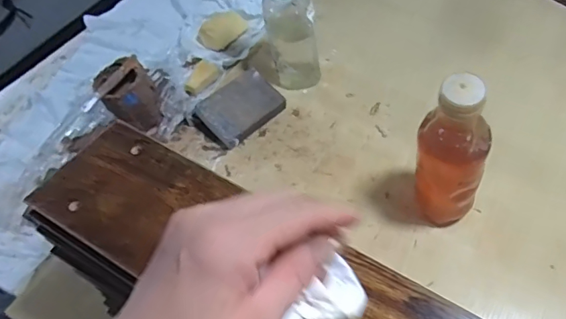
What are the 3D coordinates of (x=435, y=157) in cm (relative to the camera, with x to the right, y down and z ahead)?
(14.8, -0.2, 42.4)

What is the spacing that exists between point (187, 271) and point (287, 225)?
4.7 centimetres

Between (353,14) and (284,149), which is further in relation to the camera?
(353,14)

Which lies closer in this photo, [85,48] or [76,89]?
[76,89]

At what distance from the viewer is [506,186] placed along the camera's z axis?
0.53 metres

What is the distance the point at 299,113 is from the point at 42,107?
372 millimetres

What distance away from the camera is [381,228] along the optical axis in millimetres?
526

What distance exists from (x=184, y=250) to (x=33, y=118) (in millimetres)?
609

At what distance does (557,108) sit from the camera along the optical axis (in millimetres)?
587

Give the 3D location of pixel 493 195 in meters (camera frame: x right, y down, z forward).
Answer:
(0.258, 0.044, 0.525)

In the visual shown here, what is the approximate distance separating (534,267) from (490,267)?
0.160ft

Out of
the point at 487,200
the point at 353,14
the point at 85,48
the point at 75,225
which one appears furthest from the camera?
the point at 85,48

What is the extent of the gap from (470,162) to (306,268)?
0.802 feet

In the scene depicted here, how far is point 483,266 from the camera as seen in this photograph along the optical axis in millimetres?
478

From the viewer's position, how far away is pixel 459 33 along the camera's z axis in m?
0.68

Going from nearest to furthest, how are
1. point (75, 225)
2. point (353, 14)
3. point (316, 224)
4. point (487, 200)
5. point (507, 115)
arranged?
point (316, 224) → point (75, 225) → point (487, 200) → point (507, 115) → point (353, 14)

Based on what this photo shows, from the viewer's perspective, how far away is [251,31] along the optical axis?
778 millimetres

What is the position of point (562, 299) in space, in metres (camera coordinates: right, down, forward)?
(0.295, 0.149, 0.437)

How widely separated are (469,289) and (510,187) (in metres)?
0.15

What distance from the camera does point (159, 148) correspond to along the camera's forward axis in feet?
1.24

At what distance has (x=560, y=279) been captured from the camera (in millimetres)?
449

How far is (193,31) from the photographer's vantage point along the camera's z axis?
2.535 ft

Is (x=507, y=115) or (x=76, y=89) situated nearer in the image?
(x=507, y=115)
